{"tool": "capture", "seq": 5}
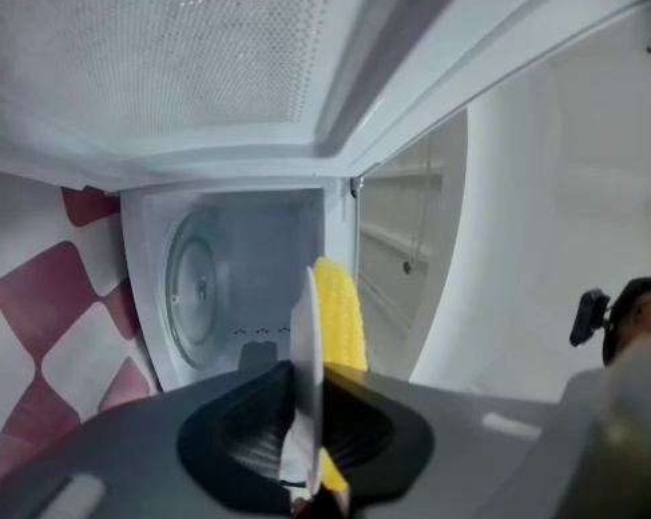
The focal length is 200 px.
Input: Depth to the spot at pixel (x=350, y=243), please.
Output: About 20.3 cm.
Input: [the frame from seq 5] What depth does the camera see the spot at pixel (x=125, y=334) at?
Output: About 14.5 cm.
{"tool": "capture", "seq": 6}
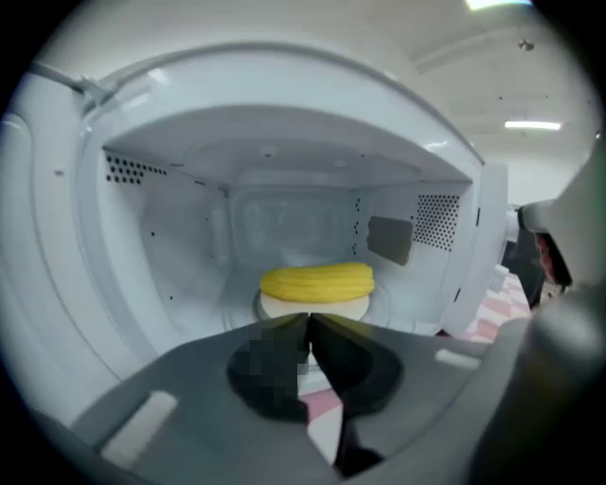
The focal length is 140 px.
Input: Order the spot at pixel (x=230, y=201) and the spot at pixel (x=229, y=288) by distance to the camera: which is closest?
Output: The spot at pixel (x=229, y=288).
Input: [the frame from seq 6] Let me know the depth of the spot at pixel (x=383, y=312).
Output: About 16.3 cm.
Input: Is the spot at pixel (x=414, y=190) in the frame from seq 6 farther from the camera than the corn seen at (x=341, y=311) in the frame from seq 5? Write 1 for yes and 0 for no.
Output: 1
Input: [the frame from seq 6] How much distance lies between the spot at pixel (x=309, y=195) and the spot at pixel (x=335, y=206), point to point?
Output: About 7.1 cm.
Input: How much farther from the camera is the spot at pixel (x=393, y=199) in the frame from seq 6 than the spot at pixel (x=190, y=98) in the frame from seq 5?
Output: 15.9 cm.
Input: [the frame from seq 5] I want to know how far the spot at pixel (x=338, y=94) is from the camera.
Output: About 7.2 cm.
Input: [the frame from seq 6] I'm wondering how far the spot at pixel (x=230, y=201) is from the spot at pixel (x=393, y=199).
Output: About 31.4 cm.
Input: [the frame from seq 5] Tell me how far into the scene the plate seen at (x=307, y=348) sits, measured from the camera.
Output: About 9.5 cm.
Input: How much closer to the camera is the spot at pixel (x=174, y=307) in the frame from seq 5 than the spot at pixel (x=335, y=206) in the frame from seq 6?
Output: 14.9 cm.
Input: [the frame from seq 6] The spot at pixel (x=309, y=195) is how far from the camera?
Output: About 31.8 cm.
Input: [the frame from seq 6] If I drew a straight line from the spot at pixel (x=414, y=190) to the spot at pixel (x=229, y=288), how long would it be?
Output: About 32.4 cm.
